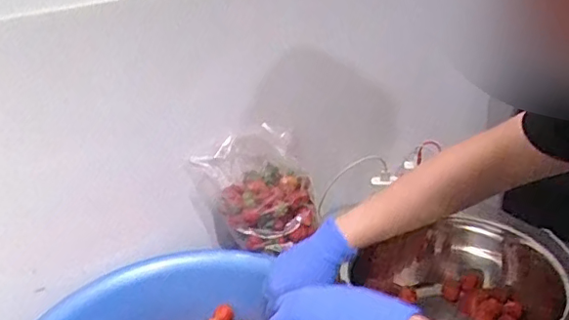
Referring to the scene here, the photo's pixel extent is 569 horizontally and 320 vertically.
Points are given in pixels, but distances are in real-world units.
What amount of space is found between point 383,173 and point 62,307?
0.533 m

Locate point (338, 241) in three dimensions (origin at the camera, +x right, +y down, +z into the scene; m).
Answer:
(0.063, 0.095, 0.669)

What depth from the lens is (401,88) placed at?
870 mm

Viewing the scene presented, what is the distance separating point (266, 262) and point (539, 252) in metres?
0.359

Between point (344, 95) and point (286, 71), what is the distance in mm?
118

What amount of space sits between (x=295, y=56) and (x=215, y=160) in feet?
1.000

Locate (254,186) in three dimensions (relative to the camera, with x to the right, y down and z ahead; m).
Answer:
(-0.042, 0.037, 0.804)

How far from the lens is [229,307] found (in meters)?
0.786

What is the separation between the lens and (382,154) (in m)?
1.215

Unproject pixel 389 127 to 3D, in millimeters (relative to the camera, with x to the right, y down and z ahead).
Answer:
(195, -61, 1071)

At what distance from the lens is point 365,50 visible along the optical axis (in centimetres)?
80.6

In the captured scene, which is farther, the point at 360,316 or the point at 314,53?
the point at 314,53

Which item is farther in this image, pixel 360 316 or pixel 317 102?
pixel 317 102

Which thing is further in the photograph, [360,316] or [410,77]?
[410,77]

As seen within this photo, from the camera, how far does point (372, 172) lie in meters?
0.970

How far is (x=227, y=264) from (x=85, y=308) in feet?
0.628

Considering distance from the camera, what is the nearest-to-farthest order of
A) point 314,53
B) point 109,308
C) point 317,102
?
point 109,308
point 314,53
point 317,102

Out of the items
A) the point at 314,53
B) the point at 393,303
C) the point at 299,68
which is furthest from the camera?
the point at 299,68

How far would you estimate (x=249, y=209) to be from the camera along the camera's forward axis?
78.6cm

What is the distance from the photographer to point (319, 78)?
102.7 cm

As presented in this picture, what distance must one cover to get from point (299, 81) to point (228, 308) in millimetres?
474

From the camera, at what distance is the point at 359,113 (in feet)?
3.541

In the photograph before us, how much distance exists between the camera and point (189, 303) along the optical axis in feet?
2.583
